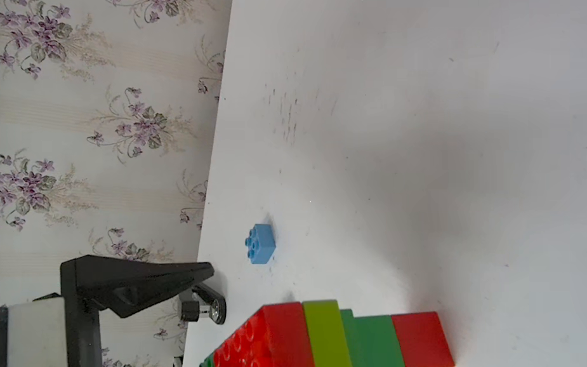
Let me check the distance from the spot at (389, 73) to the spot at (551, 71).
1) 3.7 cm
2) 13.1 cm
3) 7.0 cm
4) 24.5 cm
2
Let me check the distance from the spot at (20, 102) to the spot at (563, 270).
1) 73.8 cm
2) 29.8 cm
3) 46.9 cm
1
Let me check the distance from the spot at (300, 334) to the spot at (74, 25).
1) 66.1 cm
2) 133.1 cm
1
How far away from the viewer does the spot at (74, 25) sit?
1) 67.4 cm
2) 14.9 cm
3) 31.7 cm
1
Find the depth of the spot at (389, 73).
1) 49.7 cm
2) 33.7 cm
2
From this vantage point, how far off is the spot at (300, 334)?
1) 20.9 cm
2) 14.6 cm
1
